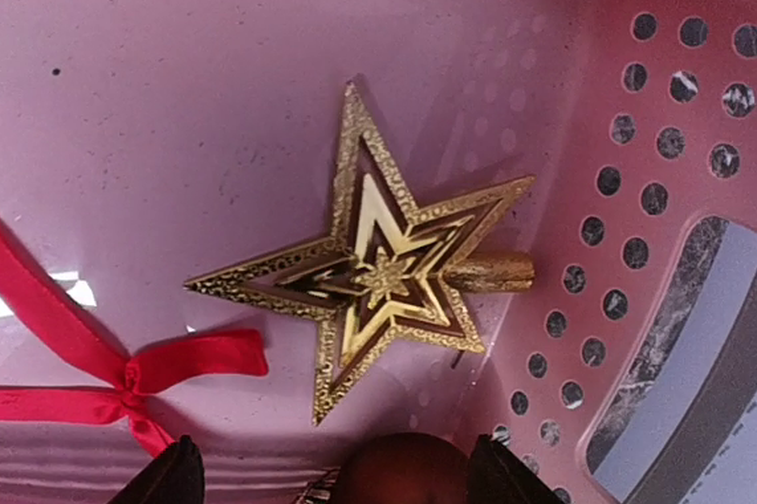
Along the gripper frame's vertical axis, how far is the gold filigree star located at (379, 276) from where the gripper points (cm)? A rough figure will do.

Up 3cm

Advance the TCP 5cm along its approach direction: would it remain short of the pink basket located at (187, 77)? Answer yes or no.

No

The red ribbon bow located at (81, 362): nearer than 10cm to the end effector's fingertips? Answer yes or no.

Yes

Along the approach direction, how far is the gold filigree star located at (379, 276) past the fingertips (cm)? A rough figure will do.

Around 4cm

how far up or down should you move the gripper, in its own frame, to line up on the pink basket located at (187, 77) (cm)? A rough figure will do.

Up 8cm

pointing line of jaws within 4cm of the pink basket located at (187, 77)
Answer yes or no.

No

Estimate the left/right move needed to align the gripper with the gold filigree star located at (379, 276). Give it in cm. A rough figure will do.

Right 1cm

